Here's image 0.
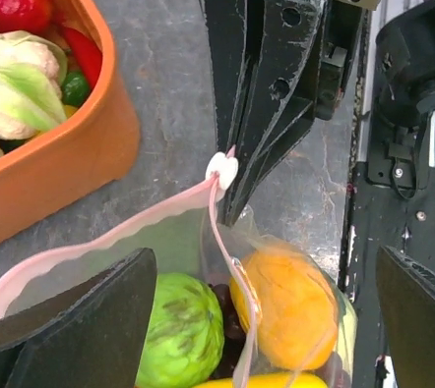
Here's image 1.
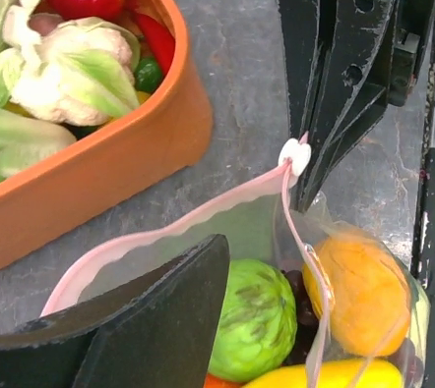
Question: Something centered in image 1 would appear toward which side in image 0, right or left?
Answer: left

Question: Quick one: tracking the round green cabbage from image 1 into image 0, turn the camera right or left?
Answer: left

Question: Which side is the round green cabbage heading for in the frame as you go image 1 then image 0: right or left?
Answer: left

